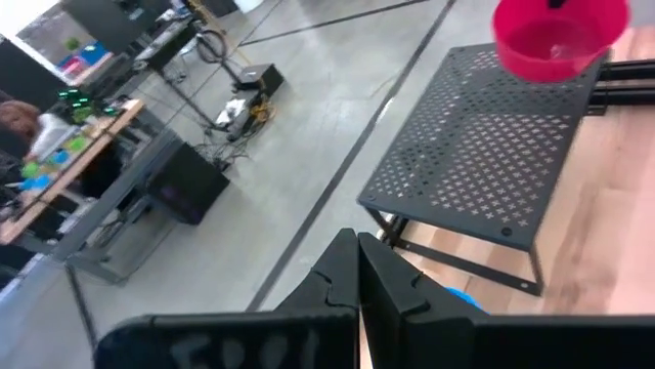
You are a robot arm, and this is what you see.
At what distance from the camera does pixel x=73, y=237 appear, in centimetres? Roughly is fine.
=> 235 cm
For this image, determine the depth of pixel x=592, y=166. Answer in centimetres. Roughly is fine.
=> 45 cm
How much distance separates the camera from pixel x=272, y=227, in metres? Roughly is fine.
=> 2.08 m
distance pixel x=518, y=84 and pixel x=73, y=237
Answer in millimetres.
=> 2879 mm
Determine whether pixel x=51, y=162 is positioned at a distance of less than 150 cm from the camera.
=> no
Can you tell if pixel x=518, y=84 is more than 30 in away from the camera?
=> no
